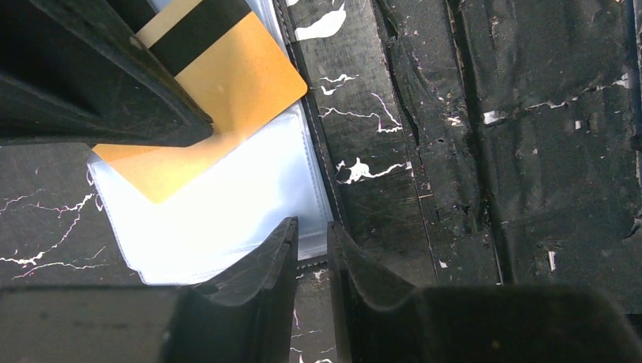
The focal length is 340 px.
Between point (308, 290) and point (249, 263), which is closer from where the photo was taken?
point (249, 263)

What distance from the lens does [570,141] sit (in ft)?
0.50

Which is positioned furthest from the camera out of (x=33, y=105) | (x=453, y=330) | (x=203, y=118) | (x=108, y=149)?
(x=108, y=149)

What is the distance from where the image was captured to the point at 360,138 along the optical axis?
0.15 m

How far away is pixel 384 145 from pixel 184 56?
0.09 metres

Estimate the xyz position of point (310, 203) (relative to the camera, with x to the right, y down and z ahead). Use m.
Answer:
(-0.005, 0.010, 0.153)

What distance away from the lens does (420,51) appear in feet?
0.50

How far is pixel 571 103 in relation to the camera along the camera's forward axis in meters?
0.15

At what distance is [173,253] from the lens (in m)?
0.16

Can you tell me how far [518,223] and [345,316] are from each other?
125mm

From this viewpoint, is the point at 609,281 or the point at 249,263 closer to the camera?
the point at 249,263

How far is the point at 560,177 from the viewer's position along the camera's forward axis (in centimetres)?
15.5

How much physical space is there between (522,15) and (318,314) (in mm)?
163

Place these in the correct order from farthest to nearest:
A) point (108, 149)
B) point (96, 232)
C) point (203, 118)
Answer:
1. point (96, 232)
2. point (108, 149)
3. point (203, 118)

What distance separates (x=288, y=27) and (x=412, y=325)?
0.445ft

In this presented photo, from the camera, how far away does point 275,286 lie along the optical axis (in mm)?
79

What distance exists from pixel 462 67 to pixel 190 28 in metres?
0.12

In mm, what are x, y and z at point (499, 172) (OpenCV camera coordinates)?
(82, -4, 158)

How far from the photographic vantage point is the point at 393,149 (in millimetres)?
153

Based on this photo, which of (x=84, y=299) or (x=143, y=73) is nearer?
(x=84, y=299)

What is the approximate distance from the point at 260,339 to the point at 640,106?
179 mm

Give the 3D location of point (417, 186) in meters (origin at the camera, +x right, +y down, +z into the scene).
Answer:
(0.046, 0.002, 0.165)

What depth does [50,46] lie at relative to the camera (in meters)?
0.08
